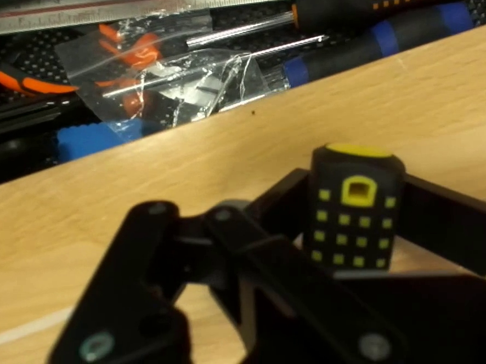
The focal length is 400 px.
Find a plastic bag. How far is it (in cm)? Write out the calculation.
Position in the image: (195, 83)
Endpoints: (96, 115), (257, 66)
Size in the image = √((257 - 96)² + (115 - 66)²) = 168 px
True size ≈ 12.2 cm
Distance = focal length · true size / size in the image = 400 · 12.2 / 168 = 29.0 cm
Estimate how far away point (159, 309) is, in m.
0.08
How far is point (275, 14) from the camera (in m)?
0.30
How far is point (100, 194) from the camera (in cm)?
18.3
